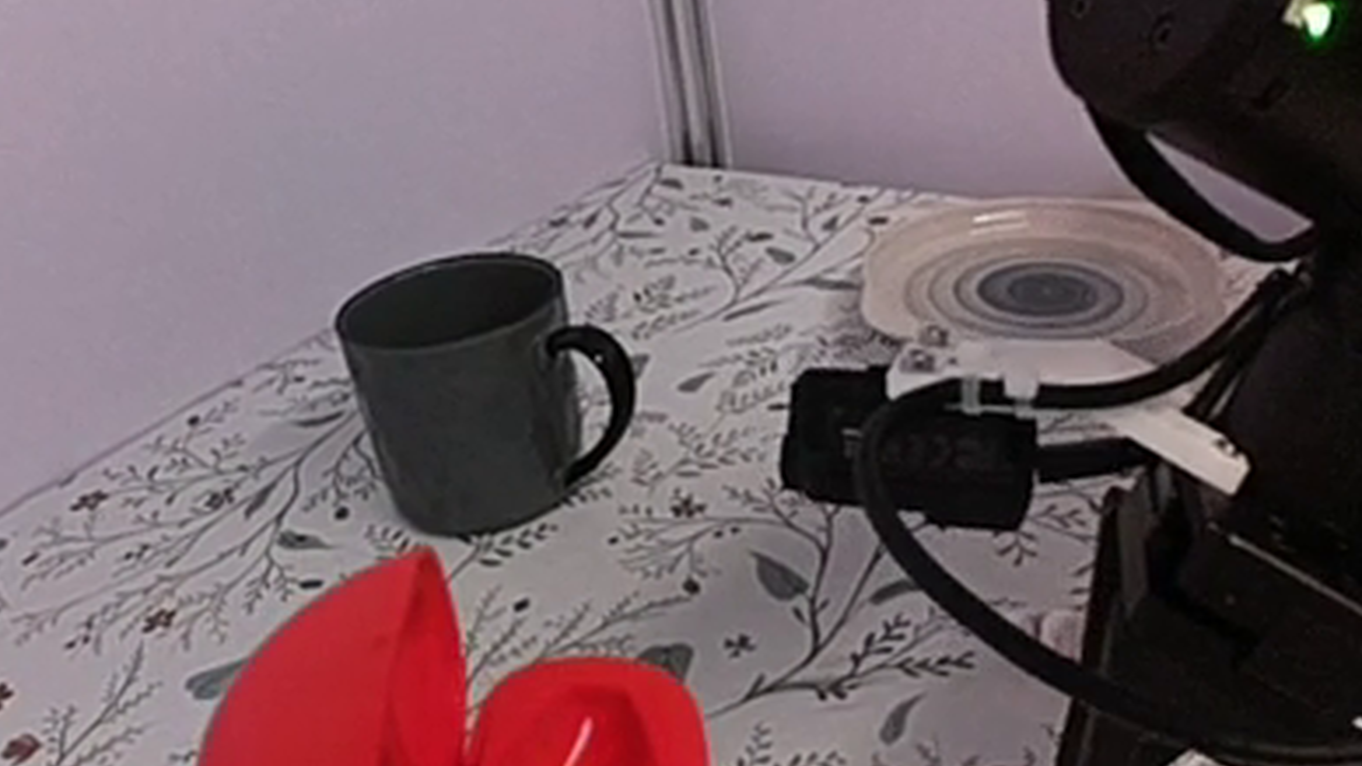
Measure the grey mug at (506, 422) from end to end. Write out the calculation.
Real size ≈ 11.4 cm
Endpoints: (453, 262), (538, 517)
Size in the image = √((538 - 453)² + (517 - 262)²) = 269 px
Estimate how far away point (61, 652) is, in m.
0.44
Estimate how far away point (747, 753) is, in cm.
34.5
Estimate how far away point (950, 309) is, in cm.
56.5
